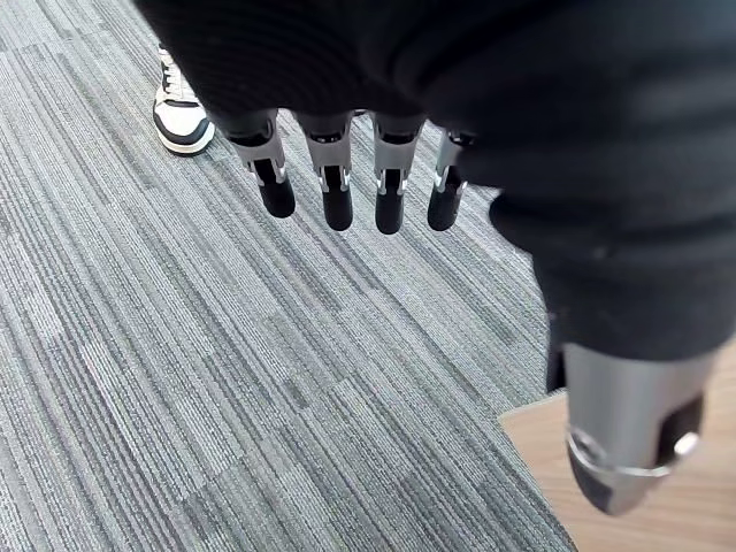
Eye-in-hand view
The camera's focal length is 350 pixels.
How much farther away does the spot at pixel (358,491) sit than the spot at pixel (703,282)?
0.402 m
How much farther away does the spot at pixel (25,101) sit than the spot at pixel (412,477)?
0.175 m
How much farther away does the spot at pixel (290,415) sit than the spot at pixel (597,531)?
0.102 m
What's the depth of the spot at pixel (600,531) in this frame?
0.367 m
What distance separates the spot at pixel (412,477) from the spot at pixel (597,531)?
0.211 m
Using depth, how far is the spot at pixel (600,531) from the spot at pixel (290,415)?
0.379 m
